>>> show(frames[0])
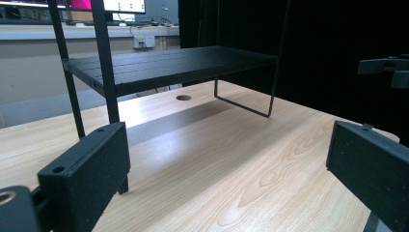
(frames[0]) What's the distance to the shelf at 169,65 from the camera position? 0.348 metres
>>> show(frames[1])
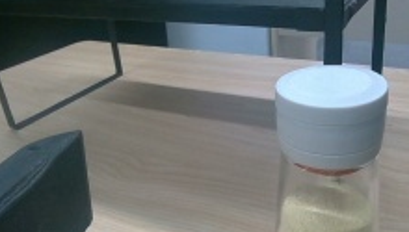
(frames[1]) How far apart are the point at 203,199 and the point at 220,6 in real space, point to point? 0.177 metres
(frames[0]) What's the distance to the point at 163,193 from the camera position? 0.314 metres
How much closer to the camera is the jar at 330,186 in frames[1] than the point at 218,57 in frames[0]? 0.220 metres
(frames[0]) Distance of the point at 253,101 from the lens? 0.670 metres
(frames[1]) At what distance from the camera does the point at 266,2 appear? 0.312 metres
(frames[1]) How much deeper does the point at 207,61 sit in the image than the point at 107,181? 0.341 metres
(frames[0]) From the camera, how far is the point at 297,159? 0.403 metres
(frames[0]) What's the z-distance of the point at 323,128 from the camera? 0.526 metres
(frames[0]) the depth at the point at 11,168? 0.354 metres
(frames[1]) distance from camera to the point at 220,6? 0.327 metres
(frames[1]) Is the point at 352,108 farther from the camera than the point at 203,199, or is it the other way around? the point at 203,199
